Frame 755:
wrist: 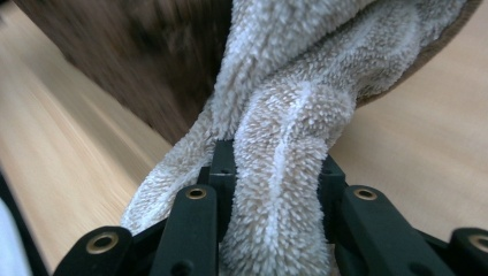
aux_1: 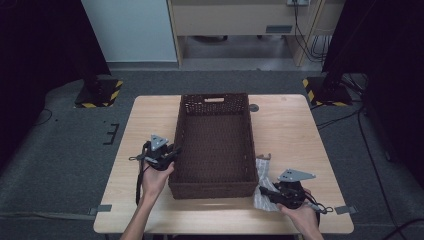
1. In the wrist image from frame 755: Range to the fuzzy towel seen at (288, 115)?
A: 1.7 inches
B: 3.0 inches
B
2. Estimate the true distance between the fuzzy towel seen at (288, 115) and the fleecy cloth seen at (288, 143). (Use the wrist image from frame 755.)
0.3 inches
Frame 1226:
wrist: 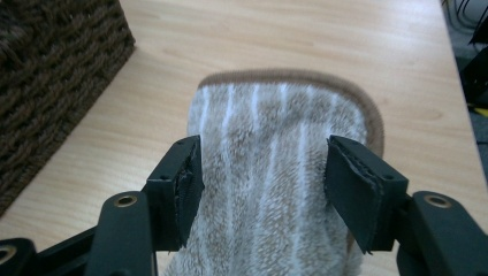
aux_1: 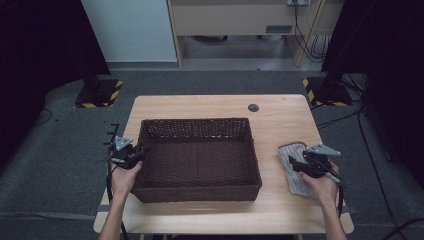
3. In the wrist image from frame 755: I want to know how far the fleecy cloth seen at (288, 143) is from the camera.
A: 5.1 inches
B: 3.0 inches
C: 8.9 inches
B
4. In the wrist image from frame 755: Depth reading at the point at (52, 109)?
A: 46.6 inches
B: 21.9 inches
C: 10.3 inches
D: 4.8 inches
C
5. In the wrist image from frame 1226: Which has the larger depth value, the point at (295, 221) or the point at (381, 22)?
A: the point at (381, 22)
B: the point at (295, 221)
A
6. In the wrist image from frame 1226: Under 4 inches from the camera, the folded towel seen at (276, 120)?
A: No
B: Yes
A
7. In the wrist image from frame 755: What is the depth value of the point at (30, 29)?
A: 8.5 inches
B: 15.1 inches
B
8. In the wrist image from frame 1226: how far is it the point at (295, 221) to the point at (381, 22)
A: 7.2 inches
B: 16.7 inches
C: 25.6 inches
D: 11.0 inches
D
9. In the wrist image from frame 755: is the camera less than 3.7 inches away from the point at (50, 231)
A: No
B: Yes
A
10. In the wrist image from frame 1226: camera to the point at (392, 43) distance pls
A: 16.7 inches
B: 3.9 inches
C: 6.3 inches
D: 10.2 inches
D
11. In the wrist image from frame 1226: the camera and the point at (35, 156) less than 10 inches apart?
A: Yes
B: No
A
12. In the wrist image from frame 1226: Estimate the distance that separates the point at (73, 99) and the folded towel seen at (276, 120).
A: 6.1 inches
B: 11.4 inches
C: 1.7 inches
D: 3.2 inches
A
